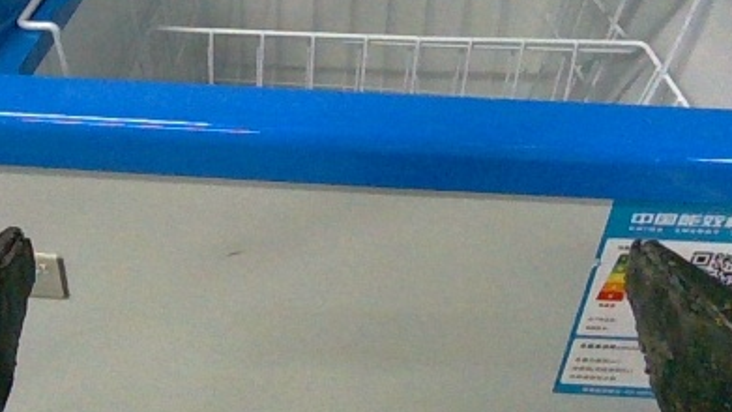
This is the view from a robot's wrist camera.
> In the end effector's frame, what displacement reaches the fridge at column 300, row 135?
0.4 centimeters to the right, 6.6 centimeters down and 13.7 centimeters forward.
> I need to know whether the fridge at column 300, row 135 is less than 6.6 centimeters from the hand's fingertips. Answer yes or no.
No.
